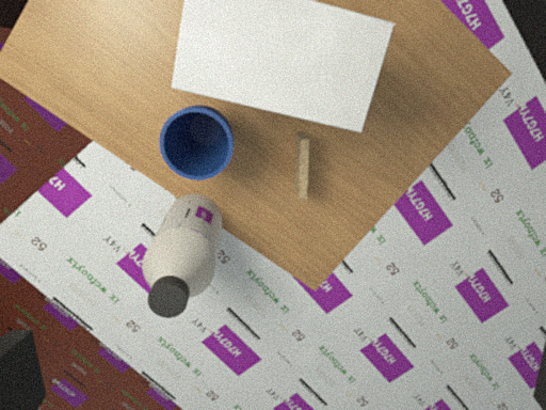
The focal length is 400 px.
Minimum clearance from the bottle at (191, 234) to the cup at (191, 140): 1.7 inches
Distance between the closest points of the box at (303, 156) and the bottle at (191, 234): 3.5 inches
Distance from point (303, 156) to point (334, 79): 5.9 inches
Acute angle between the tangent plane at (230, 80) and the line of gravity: 90°
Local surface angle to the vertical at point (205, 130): 90°
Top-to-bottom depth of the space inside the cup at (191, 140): 3.5 inches
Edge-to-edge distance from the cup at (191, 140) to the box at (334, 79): 0.7 inches
